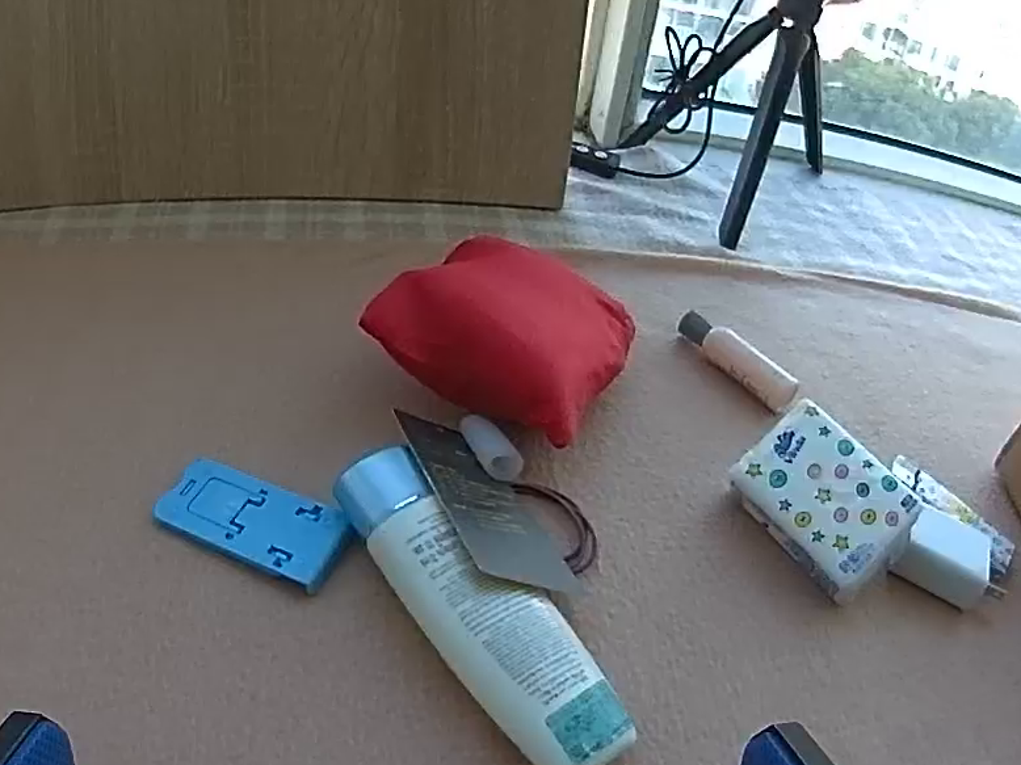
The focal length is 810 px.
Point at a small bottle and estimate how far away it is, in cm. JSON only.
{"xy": [503, 639], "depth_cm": 26.2}
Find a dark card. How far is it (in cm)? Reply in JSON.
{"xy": [495, 526], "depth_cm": 29.7}
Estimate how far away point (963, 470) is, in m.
0.362
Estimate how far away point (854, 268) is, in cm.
48.2
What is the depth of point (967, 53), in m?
0.527
